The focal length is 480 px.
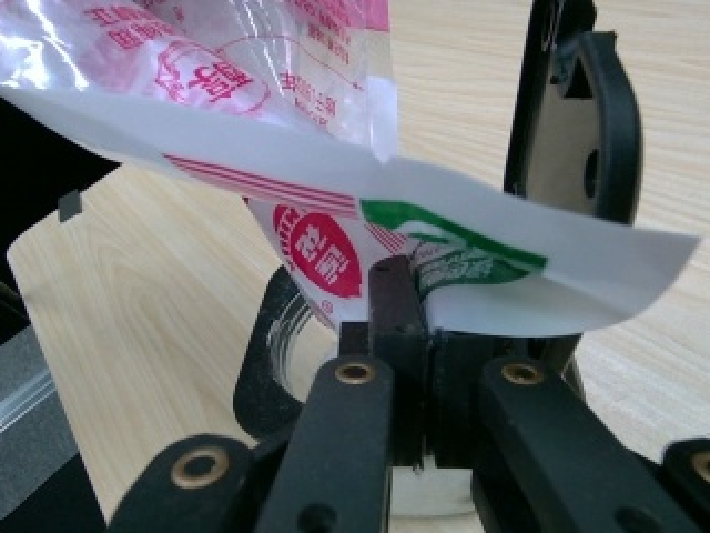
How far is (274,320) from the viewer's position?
0.166 m

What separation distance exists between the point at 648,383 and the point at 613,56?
0.165 m

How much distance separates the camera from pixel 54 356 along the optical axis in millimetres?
325

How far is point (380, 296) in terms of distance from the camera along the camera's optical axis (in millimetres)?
89

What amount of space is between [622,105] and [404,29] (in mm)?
471

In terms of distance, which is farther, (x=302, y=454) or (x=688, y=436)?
(x=688, y=436)

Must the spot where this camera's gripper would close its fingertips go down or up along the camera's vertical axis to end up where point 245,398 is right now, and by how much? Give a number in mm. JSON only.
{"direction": "down", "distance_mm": 33}

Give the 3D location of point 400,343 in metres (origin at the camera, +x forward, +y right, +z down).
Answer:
(0.077, 0.007, 0.012)

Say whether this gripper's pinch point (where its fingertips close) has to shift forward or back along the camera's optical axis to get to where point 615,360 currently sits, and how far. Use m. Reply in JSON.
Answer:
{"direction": "forward", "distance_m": 0.086}

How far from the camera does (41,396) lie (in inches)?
49.78

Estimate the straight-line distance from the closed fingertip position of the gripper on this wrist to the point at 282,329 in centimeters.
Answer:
6.7

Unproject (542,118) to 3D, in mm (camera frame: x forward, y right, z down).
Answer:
(89, 35, -28)

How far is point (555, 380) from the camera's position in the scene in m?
0.068

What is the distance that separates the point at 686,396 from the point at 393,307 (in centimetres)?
16.0

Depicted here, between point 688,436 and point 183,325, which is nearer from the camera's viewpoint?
point 688,436

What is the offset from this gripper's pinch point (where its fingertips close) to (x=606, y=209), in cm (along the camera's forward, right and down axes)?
(-5.1, 2.0, -1.4)

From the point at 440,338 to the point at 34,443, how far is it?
1399 millimetres

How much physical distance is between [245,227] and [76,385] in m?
0.145

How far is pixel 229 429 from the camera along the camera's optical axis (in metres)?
0.241

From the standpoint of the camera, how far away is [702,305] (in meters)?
0.201

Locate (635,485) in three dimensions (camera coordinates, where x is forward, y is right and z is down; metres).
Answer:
(0.050, 0.030, 0.023)

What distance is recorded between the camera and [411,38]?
1.506 feet

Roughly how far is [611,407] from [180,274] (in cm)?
27.4

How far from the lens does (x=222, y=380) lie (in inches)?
10.37

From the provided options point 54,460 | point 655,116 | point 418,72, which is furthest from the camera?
point 54,460

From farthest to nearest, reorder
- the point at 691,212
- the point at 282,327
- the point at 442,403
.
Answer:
the point at 691,212 → the point at 282,327 → the point at 442,403

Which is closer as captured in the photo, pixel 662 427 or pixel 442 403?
pixel 442 403
